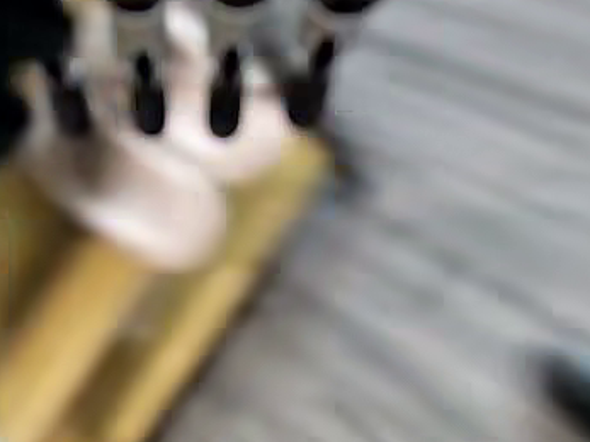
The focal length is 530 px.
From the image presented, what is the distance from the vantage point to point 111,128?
0.39m

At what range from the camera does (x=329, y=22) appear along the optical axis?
11.8cm

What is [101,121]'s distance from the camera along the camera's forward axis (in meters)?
0.39

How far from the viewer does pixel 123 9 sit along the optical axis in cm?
10.8

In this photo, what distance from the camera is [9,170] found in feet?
1.61

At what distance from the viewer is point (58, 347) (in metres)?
0.42

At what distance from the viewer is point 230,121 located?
14.9 centimetres

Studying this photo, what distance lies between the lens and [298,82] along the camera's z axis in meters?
0.14

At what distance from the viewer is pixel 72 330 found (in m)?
0.42
